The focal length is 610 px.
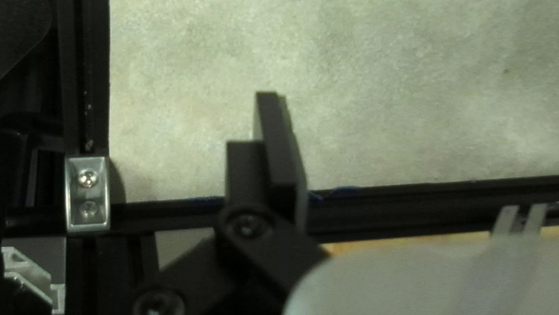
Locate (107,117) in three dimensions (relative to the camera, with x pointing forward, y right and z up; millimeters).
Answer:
(262, -75, 17)

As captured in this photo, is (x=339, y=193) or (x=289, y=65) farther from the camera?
(x=339, y=193)

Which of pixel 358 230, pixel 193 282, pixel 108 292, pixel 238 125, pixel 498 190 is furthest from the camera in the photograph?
pixel 498 190

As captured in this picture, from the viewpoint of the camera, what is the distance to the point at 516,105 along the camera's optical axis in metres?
0.323

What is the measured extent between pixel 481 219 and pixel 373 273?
27.6cm

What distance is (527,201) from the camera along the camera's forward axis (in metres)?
0.347

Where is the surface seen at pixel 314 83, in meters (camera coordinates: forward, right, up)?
(0.280, 0.015, 0.034)

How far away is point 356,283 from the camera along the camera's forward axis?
0.263 feet

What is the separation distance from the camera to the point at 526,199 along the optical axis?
1.141 feet

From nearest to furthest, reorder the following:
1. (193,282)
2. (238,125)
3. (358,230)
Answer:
(193,282) < (238,125) < (358,230)

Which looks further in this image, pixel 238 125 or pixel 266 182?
pixel 238 125

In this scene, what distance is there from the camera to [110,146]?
27.0 centimetres

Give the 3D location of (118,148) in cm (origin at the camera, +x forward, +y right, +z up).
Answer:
(27.3, -7.3, 0.4)

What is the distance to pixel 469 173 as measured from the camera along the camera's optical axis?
34.8 cm

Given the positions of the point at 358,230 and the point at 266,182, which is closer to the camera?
the point at 266,182

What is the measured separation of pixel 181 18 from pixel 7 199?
175mm

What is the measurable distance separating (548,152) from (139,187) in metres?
0.220

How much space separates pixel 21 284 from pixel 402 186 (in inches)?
7.94

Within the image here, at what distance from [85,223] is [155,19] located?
10.0 centimetres

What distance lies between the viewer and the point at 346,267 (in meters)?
0.083

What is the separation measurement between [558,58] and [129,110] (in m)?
0.205

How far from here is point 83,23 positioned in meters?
0.231

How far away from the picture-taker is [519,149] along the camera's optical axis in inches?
13.60
